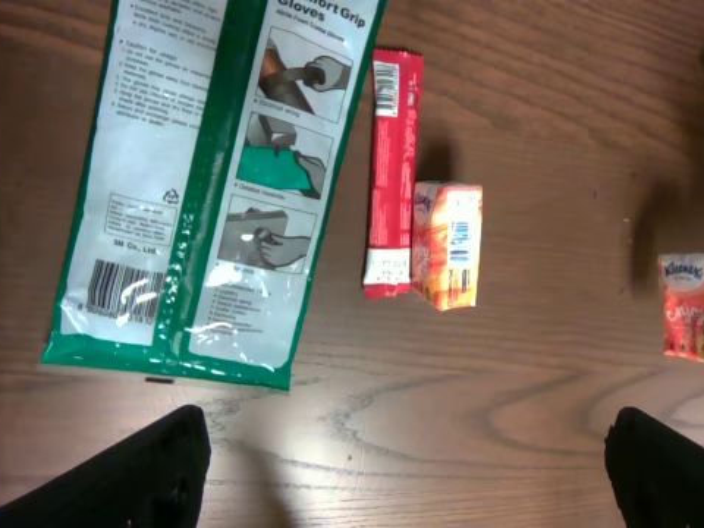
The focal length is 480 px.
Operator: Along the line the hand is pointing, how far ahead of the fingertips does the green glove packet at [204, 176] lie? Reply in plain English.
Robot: Roughly 18.9 cm ahead of the tips.
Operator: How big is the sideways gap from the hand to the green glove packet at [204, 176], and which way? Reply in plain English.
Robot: It's 11.1 cm left.
